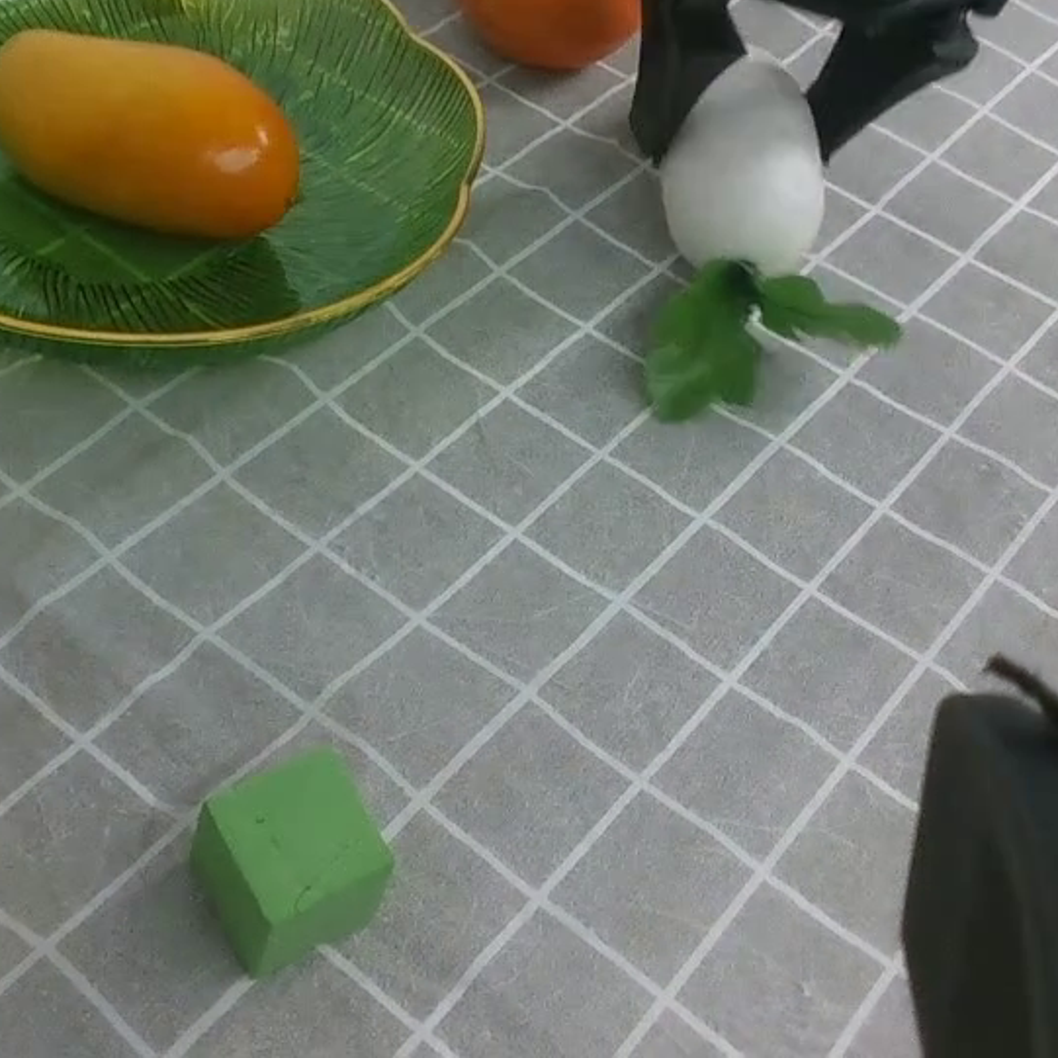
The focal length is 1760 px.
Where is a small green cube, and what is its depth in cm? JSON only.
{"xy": [290, 849], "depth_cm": 42.5}
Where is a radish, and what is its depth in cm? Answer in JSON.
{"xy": [742, 171], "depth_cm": 61.3}
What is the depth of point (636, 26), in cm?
75.2
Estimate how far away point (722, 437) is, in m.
0.615
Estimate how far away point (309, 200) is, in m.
0.666
